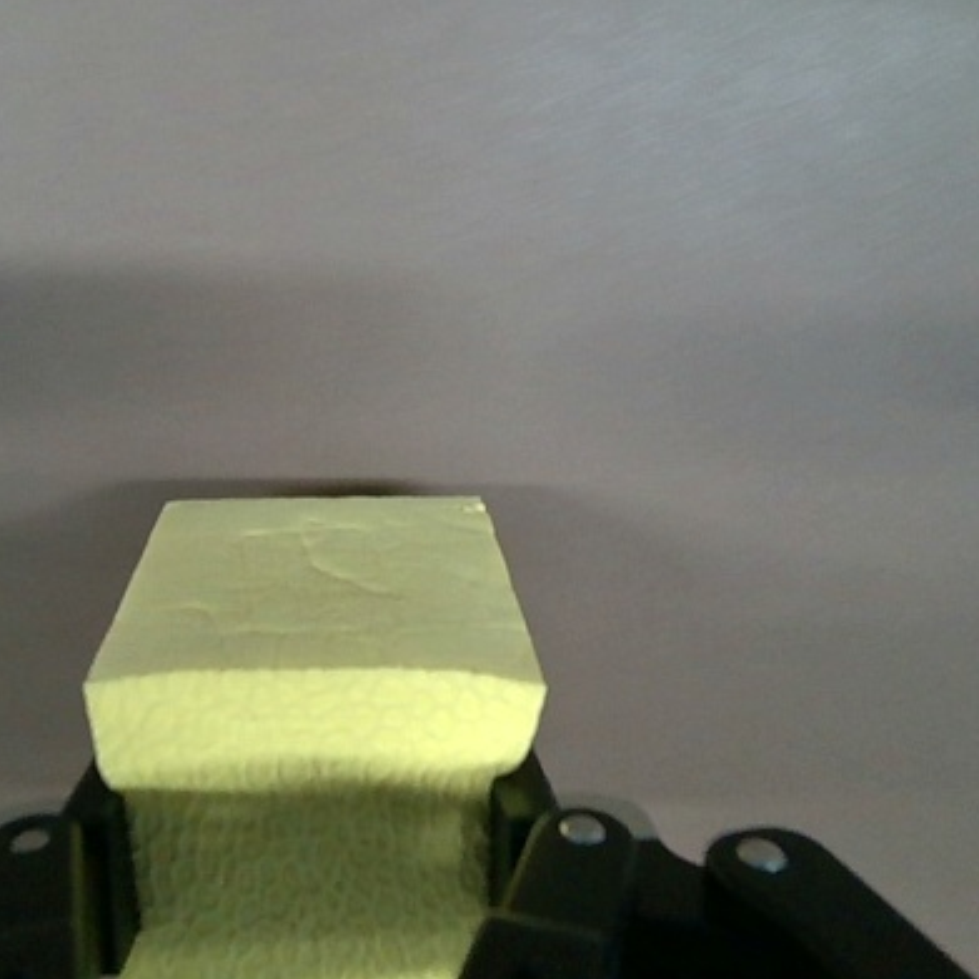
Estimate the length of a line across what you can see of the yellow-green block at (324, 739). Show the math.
Physical size ~ 5.5 cm
Edge pixels: (93, 739), (532, 739)
Size in the image = 532 - 93 = 439 px
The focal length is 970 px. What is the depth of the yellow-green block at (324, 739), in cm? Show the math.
Distance = focal length * physical size / size in the image = 970 * 5.5 / 439 = 12.2 cm
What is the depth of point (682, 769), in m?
0.224
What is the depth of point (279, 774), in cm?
12.0
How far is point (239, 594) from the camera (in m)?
0.138
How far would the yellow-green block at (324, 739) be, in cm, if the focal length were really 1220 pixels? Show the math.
Distance = focal length * physical size / size in the image = 1220 * 5.5 / 439 = 15.3 cm
